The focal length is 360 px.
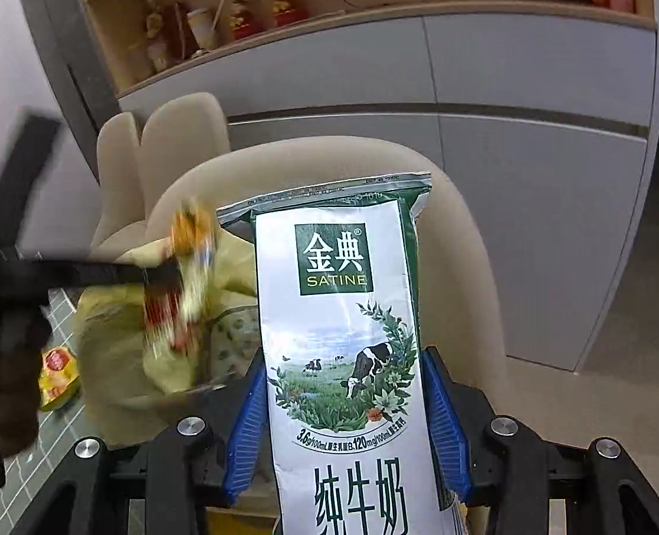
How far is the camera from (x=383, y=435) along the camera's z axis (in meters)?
0.10

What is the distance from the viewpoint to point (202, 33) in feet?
3.44

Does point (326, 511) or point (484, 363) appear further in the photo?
point (484, 363)

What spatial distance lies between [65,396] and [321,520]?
1.157 ft

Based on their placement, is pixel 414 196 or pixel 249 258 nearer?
pixel 414 196

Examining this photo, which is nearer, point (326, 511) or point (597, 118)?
point (326, 511)

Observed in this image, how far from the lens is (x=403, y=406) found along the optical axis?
10.2 centimetres

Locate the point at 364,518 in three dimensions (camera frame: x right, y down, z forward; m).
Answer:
(0.009, 0.072, 0.087)

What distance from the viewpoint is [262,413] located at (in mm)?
99

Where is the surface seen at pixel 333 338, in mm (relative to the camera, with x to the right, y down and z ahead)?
(1, 22, 110)

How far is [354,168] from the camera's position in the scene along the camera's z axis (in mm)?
300

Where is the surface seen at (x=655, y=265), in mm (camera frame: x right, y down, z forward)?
(1314, -6, 1035)

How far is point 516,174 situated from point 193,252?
623 millimetres

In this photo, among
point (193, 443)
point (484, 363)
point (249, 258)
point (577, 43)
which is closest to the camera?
point (193, 443)

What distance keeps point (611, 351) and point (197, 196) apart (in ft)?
4.00

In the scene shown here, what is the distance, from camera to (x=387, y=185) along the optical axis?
12.9 centimetres

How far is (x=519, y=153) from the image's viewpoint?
0.60m

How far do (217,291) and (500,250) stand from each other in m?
0.71

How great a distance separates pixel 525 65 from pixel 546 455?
2.085ft

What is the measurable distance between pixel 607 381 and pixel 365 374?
1151 mm

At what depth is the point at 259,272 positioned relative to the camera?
0.388 feet

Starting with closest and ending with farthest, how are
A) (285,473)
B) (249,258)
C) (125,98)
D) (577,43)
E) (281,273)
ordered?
(285,473) < (281,273) < (249,258) < (577,43) < (125,98)

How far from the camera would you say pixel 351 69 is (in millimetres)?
671
